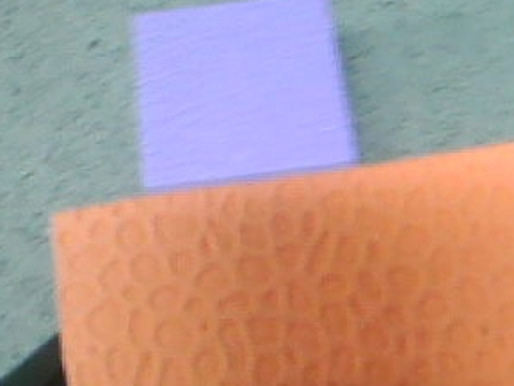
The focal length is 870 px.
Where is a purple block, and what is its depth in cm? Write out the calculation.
Pixel: (244, 98)
Edges: (137, 104), (341, 77)
Span in the image = √((341 − 137)² + (104 − 77)²) = 206 px
Actual span ≈ 5.9 cm
Depth = focal length × actual span ÷ span in the image = 870 × 5.9 ÷ 206 = 24.9 cm
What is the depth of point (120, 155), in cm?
30.9
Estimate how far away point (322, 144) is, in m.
0.242
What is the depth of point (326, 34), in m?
0.258
